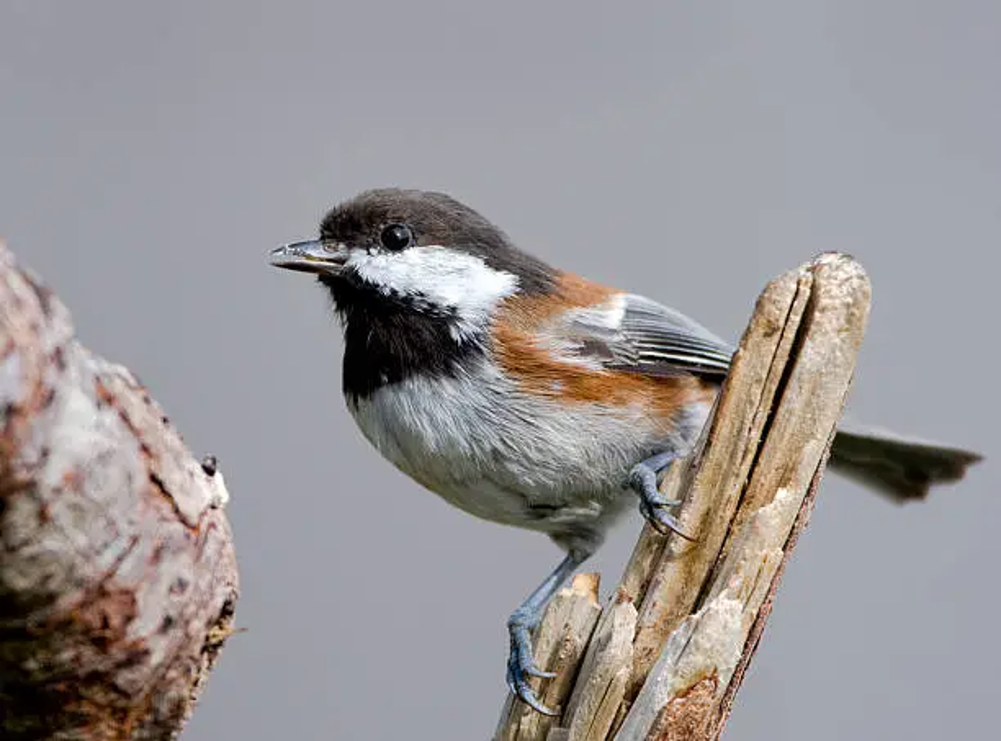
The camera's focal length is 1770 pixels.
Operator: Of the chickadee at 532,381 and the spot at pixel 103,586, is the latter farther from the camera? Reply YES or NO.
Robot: NO.
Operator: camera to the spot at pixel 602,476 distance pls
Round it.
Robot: About 0.27 meters.
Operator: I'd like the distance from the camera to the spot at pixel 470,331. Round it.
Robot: About 0.26 meters.
